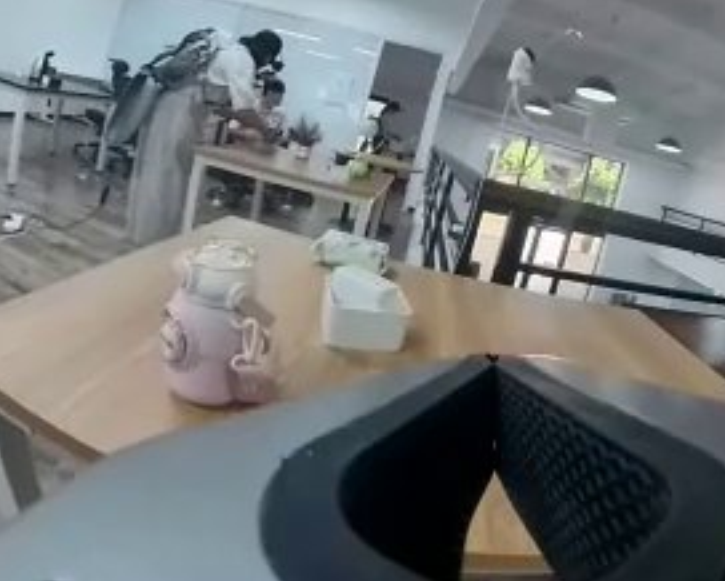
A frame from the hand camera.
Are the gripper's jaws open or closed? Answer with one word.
Closed
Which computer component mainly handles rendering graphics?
The GPU (graphics processing unit)
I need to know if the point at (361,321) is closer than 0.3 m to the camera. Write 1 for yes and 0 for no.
0
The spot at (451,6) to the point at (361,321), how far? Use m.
5.41 m
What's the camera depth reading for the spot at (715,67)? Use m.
3.62 m
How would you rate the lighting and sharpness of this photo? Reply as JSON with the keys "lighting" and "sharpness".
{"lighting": "bright", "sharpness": "slightly blurry"}
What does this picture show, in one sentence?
A robot gripper's view of a wooden table holding a pink bottle, a white container and a pale soft-looking item, with people around another table in a bright room behind.
